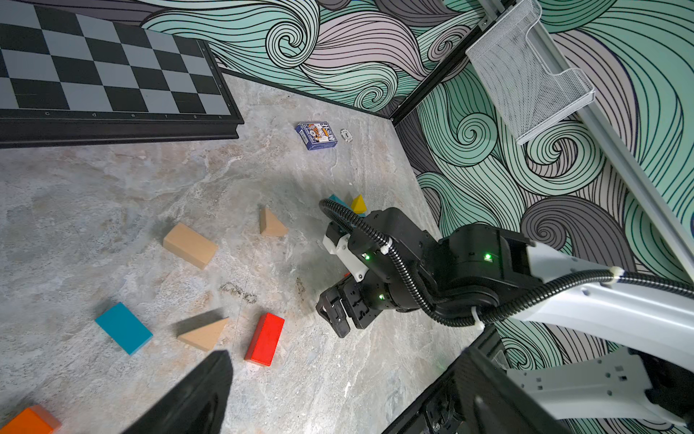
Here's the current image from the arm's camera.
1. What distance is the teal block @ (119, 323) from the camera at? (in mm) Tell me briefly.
From the lens, the teal block @ (119, 323) is about 259 mm away.
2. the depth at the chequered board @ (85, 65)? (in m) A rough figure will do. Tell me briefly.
Looking through the camera, the chequered board @ (85, 65) is about 0.32 m away.
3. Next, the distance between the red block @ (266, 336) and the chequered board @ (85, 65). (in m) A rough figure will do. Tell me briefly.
From the red block @ (266, 336) to the chequered board @ (85, 65) it is 0.42 m.
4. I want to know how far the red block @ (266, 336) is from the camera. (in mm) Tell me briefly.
From the lens, the red block @ (266, 336) is about 333 mm away.
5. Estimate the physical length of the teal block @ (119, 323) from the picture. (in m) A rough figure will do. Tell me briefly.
Based on the photo, the length of the teal block @ (119, 323) is estimated at 0.05 m.
